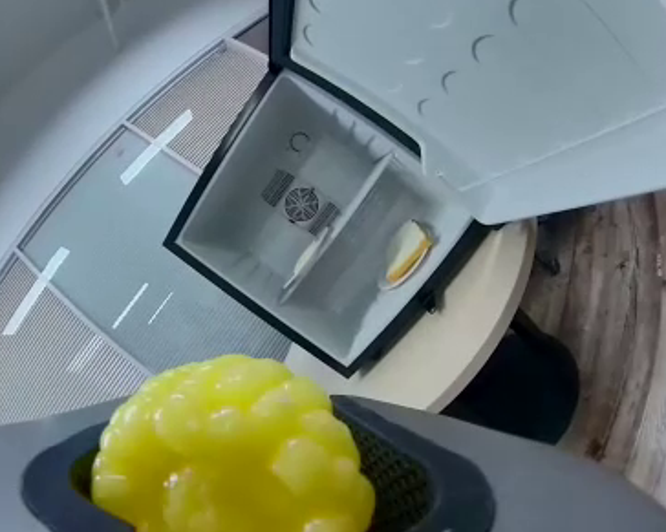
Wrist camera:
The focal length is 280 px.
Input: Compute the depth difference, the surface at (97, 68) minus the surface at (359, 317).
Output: 729 millimeters
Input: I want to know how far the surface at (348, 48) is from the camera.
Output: 297 millimeters
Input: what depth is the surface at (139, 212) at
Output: 1326 millimeters
